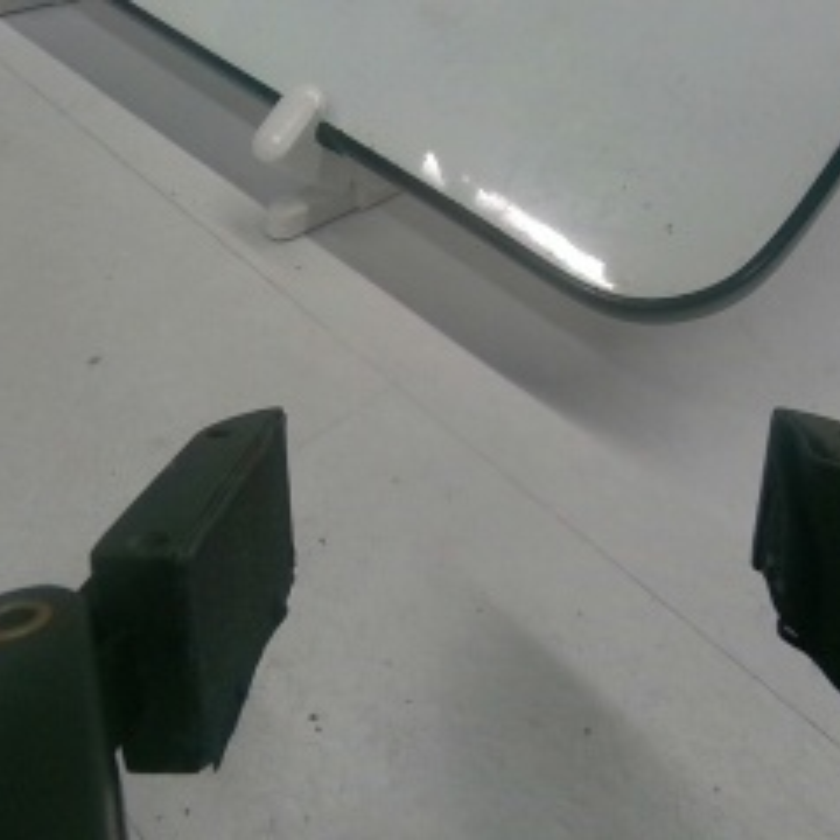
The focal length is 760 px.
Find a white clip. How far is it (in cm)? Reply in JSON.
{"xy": [341, 190], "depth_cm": 21.1}
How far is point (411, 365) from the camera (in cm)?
18.5
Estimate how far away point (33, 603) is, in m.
0.066
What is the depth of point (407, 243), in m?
0.214
